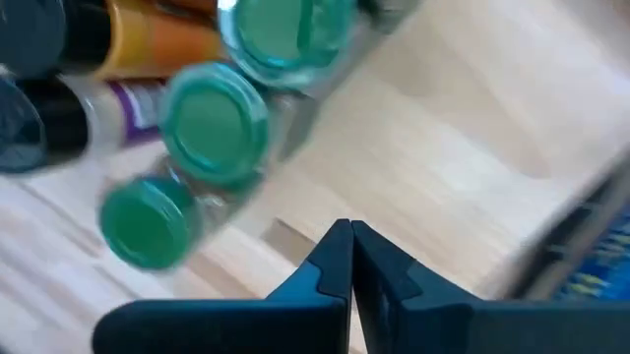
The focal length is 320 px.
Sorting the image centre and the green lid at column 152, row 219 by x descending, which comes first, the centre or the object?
The centre.

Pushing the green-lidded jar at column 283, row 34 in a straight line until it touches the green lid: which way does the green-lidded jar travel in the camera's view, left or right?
Left.

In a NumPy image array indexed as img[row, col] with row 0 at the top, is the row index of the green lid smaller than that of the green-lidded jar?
No.

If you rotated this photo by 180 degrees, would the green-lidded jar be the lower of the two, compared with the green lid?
Yes.

